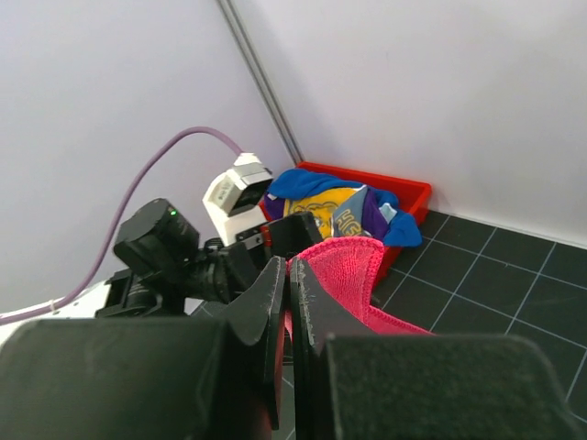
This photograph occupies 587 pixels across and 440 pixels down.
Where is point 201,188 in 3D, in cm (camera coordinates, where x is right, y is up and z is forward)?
(-24.2, 8.1, 93.1)

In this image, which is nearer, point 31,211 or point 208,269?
point 208,269

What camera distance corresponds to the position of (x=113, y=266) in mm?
828

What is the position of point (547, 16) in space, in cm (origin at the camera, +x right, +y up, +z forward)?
(33.8, 27.3, 47.7)

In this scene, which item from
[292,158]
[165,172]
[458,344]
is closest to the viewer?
[458,344]

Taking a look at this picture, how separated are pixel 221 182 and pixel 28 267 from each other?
25.24 inches

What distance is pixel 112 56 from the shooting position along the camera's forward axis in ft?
2.36

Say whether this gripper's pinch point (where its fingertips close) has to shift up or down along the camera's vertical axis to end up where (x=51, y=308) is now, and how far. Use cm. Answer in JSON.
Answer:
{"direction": "down", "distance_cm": 8.3}

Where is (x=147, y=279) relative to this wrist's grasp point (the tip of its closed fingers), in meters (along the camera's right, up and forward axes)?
(-0.141, -0.040, 0.198)

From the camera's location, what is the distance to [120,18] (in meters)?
0.71

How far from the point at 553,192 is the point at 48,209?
965 mm

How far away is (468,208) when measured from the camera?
2.647 ft

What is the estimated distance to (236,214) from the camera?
0.32m

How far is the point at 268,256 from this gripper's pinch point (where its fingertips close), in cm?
19.9

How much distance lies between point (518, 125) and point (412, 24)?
24.9 cm

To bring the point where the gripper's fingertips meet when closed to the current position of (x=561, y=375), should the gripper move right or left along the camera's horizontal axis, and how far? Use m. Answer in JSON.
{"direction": "right", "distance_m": 0.026}

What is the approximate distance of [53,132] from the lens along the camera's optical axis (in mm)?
687

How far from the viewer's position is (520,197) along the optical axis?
2.284ft

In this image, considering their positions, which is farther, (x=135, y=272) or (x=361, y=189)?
(x=361, y=189)

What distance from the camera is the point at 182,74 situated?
32.39 inches

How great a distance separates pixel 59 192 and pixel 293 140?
61.7 cm

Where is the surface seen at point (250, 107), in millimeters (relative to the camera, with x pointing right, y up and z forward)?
(-119, 302, 967)

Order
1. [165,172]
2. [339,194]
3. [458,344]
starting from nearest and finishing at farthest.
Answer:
[458,344], [165,172], [339,194]

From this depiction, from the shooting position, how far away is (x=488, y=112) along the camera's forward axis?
24.50 inches

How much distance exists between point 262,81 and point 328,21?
0.29 m

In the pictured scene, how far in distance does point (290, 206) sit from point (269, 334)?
0.96m

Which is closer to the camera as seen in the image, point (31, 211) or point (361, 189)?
point (31, 211)
